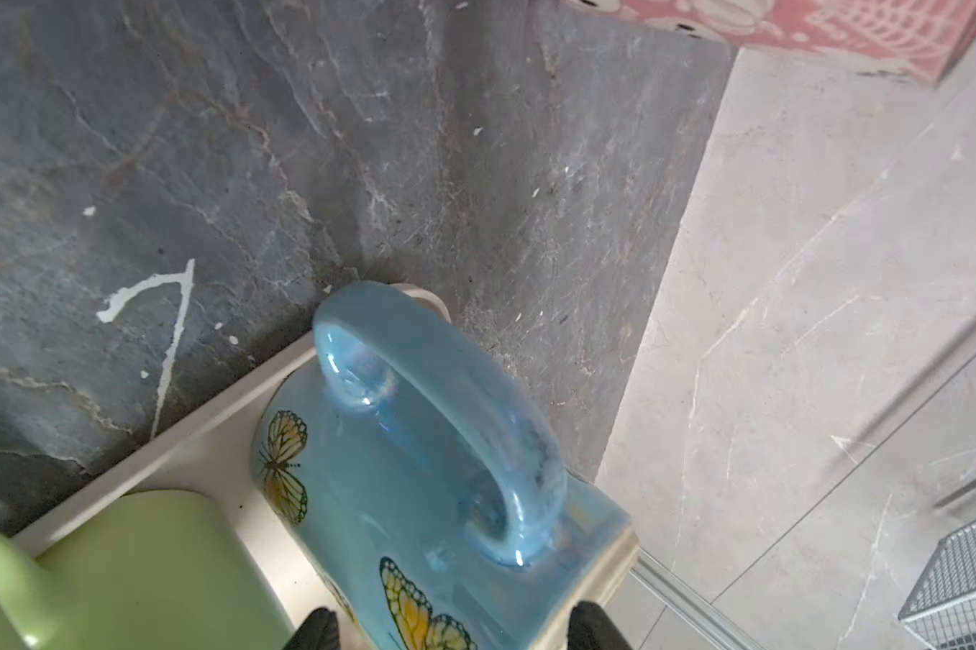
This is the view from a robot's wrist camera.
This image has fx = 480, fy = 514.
Operator: A box must be placed so both the bottom-up green mug near (65, 636) and the butterfly mug near (416, 480) are to its right in the image. Which one should it sit just beside, the butterfly mug near (416, 480) or the bottom-up green mug near (65, 636)?
1. the butterfly mug 2. the bottom-up green mug
Robot: 2. the bottom-up green mug
Operator: If this photo were flipped horizontally, left to right, would the butterfly mug near (416, 480) be on the left or right side of the bottom-up green mug near (65, 636)?
1. left 2. right
Robot: 1. left
